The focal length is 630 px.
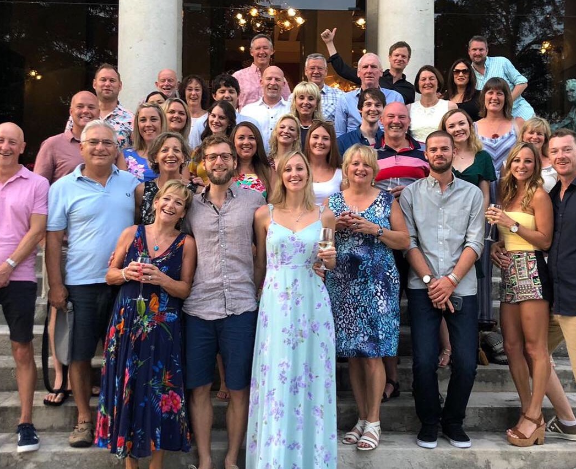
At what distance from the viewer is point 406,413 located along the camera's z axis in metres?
4.44

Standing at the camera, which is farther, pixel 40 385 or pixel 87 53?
pixel 87 53

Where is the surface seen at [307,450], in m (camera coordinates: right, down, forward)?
(0.11, 1.26, 3.68)

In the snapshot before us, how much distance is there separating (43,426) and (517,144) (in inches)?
149

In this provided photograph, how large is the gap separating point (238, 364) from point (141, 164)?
72.4 inches

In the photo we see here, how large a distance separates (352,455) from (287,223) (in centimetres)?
156

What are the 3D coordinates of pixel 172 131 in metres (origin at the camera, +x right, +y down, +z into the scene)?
(-0.85, -0.75, 4.64)

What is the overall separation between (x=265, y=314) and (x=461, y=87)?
3598 mm

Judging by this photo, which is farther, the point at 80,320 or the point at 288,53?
the point at 288,53

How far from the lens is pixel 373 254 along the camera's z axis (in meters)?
4.14

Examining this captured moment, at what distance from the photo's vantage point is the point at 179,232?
3.85 metres

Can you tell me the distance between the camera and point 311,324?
3716mm

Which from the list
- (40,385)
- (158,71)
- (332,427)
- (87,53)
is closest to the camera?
(332,427)

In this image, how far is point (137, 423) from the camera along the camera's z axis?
11.7ft

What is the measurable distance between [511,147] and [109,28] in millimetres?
7982

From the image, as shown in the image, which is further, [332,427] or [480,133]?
[480,133]

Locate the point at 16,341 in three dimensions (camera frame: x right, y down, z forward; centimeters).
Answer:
(-173, 68, 402)

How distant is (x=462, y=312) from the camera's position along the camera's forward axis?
13.5ft

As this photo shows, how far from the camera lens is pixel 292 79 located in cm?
1111

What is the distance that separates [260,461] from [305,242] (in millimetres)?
1273

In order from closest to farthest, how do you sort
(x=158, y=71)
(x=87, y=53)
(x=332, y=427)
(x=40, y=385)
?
1. (x=332, y=427)
2. (x=40, y=385)
3. (x=158, y=71)
4. (x=87, y=53)

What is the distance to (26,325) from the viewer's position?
13.4ft

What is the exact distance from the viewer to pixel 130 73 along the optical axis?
745cm
